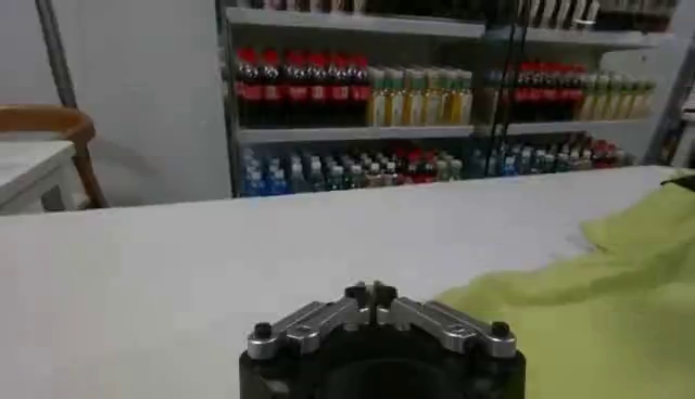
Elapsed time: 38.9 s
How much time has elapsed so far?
38.9 s
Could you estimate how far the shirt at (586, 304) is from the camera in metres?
0.3 meters
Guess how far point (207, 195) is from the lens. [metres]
1.8 meters
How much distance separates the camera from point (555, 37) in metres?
1.4 meters
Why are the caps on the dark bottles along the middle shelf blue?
They're actually red.
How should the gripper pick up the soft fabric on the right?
Pinch a raised fold gently.
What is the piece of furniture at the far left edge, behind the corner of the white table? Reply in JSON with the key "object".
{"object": "wooden chair"}
